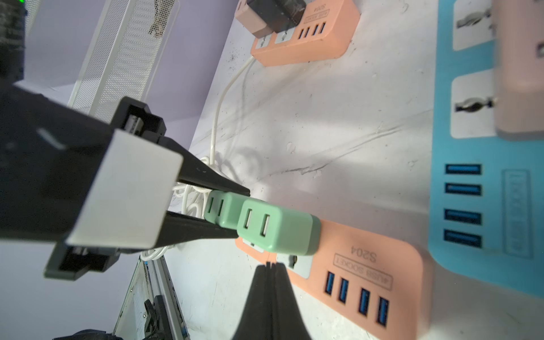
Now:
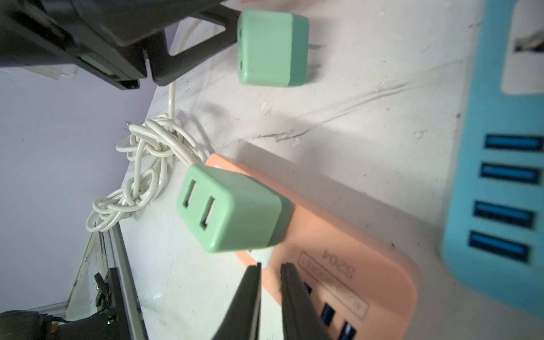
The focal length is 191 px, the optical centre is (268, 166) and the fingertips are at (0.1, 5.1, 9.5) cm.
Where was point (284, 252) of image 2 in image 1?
[321, 258]
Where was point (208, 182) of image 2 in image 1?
[261, 205]
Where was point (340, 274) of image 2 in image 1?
[366, 261]
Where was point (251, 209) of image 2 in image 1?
[293, 221]
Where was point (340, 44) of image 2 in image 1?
[346, 98]
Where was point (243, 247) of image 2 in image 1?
[291, 250]
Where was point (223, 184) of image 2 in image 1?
[272, 204]
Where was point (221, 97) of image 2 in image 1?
[252, 140]
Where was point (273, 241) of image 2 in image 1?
[309, 250]
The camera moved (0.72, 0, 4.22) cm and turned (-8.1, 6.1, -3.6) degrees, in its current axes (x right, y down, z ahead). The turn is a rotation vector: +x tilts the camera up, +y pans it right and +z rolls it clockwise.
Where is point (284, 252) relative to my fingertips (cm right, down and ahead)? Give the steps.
In image 1: (321, 258)
Lens distortion: small, but non-square pixels can throw off triangulation
Depth ≈ 10.6 cm
Right of the camera ≈ 0.9 cm
Down from the camera ≈ 4.5 cm
Offset = (right, down, depth) - fingertips = (0.9, 4.5, 10.6) - (0.1, 5.1, 9.5) = (0.8, -0.6, 1.1) cm
Is that point where the fingertips would close? maybe
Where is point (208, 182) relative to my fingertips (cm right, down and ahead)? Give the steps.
In image 1: (261, 205)
Lens distortion: small
Without the rotation = (261, 205) rotated by (8.1, -6.1, 3.6) degrees = (239, 177)
Parallax in x = 239 - 208 = 31 px
Pixels from centre = 239 - 268 = -29 px
Depth = (focal length × move right - pixels from centre × move ahead) / parallax = (191 × 0.72 - (-29) × 4.22) / 31 = (137.52 - (-122.38)) / 31 = 259.9 / 31 = 8.4 cm
Right of the camera = (x - centre x) × depth / focal length = (208 - 268) × 8.4 / 191 = -2.6 cm
Down from the camera = (y - centre y) × depth / focal length = (182 - 166) × 8.4 / 191 = 0.7 cm
Offset = (right, down, depth) - fingertips = (-2.6, 0.7, 8.4) - (0.1, 5.1, 9.5) = (-2.7, -4.4, -1.1) cm
Is that point where the fingertips would close? no
